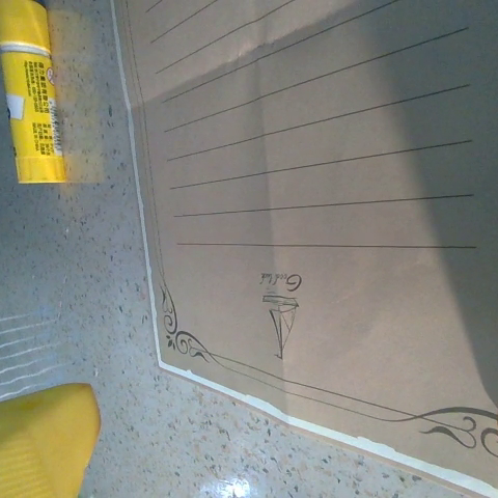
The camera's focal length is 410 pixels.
Query: Distance and direction, both horizontal and vertical, from the gripper's aim to the yellow glue stick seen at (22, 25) in meters? Return JSON. Positive means left and down.
Result: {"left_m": 0.151, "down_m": -0.087}
Query: Could you estimate how far the yellow glue stick is from the camera in meters? Return JSON.
Result: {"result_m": 0.221}
